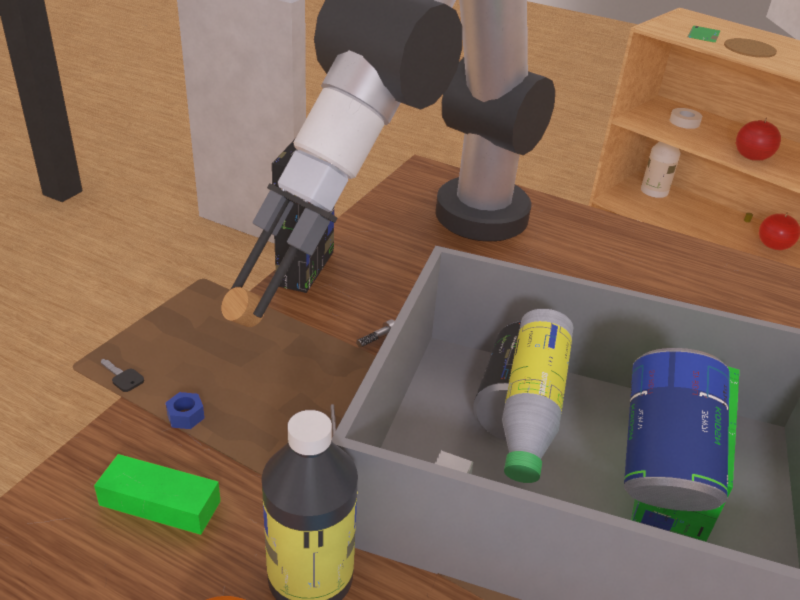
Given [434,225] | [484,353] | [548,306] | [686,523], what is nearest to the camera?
[686,523]

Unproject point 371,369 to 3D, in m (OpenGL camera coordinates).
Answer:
(-0.024, -0.059, -0.672)

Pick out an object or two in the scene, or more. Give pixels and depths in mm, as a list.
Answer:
- can [678,430]: 581 mm
- key [124,377]: 809 mm

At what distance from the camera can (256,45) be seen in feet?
7.30

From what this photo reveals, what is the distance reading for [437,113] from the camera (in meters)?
3.54

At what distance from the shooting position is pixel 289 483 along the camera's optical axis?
546mm

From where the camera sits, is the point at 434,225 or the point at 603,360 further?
the point at 434,225

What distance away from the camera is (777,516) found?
28.43 inches

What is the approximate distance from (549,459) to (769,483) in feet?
0.69

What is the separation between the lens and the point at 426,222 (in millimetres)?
1102

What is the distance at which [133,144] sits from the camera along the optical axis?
310.9 centimetres

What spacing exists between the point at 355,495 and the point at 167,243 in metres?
2.15

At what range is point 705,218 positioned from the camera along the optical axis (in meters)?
1.74

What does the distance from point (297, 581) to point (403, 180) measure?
0.72 meters

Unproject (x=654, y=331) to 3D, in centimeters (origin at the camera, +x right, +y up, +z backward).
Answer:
(25.9, -3.2, -80.0)

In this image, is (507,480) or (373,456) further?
(507,480)

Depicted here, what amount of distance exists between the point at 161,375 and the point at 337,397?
0.19 meters

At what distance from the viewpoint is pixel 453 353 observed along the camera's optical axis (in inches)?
34.49
